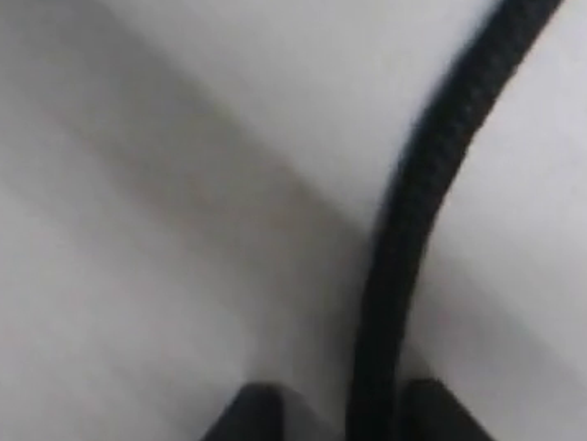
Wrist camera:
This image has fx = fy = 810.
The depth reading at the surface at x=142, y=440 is 123 mm.
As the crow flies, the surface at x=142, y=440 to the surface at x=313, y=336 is 31 mm.
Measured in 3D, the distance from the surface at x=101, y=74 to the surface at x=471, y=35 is 50 mm.
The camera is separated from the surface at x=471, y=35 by 110 mm.
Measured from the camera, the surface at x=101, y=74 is 111 mm away.
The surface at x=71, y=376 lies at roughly 121 mm from the camera.
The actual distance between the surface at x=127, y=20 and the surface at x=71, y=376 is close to 52 mm.
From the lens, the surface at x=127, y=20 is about 109 mm away.
